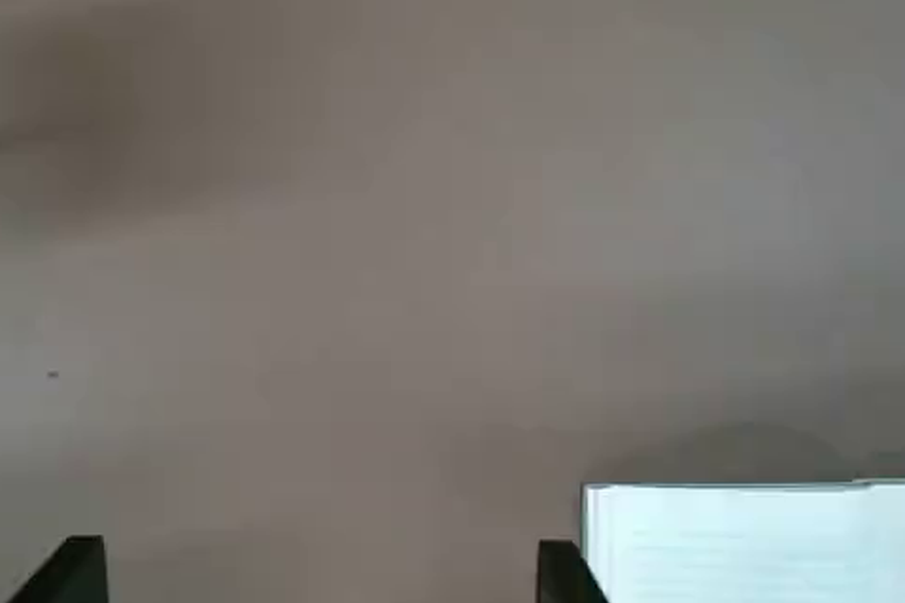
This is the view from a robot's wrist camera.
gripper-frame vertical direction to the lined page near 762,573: down
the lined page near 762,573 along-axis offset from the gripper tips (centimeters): 20.0
